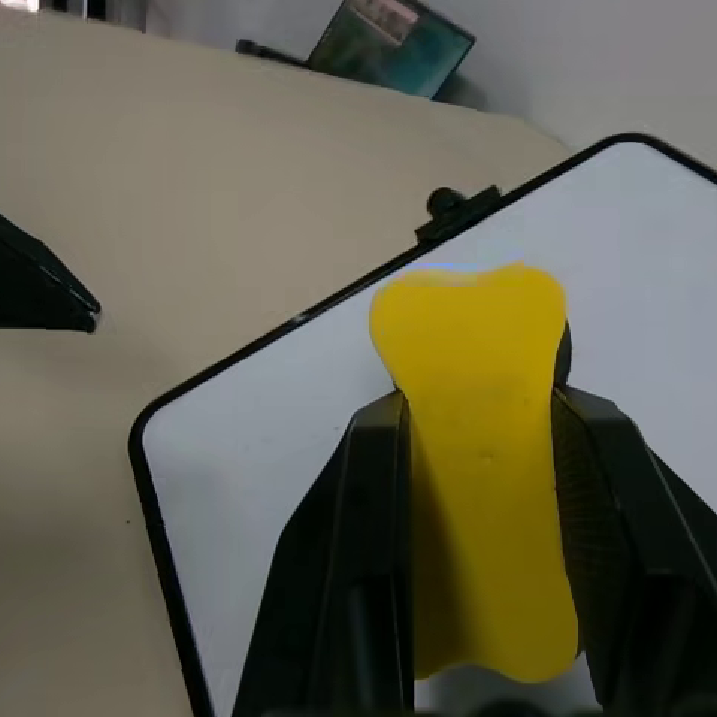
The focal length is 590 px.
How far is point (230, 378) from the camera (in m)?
0.201
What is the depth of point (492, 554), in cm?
8.9
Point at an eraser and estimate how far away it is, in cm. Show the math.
Location: (478, 448)
Edge pixels: (464, 273), (496, 671)
Apparent size = √((496 − 464)² + (671 − 273)²) = 399 px
Actual size ≈ 6.5 cm
Distance = focal length × actual size / apparent size = 590 × 6.5 / 399 = 9.6 cm
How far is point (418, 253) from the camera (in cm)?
21.3
